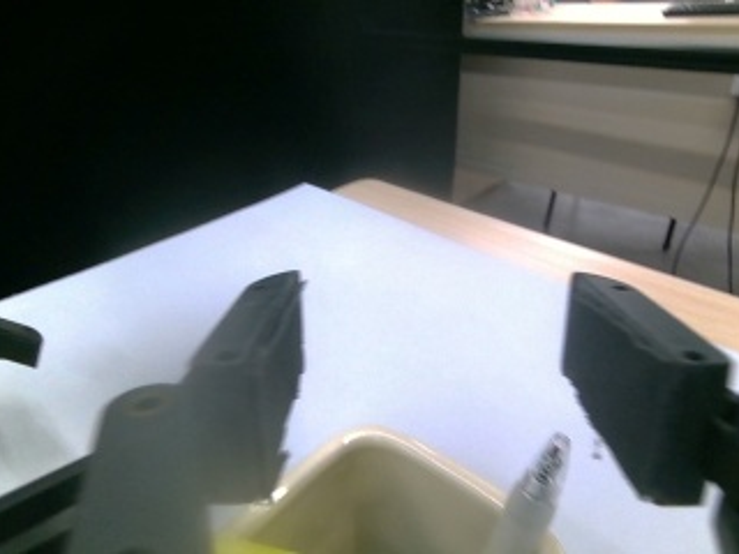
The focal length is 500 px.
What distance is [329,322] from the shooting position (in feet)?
1.288

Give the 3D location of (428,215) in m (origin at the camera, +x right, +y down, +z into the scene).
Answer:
(0.069, -0.071, 0.581)

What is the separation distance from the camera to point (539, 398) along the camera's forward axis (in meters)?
0.306

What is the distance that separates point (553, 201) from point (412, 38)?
110.8 cm

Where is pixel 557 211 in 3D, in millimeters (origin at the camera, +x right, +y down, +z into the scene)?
(755, -264, 1981)

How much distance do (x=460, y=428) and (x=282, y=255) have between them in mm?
264

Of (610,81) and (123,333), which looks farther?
(610,81)

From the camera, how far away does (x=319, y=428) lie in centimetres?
30.5

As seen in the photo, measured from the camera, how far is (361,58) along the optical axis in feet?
3.501

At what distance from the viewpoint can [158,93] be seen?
790 millimetres

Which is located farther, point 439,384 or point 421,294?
point 421,294

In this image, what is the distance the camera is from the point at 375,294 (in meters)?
0.418

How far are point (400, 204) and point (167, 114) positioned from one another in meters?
0.443

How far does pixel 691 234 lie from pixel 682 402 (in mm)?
1946

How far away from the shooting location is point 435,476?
5.93 inches

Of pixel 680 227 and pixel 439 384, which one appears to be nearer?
pixel 439 384

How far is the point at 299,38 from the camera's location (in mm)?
945

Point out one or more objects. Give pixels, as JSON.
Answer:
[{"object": "clear pen", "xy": [530, 499]}]
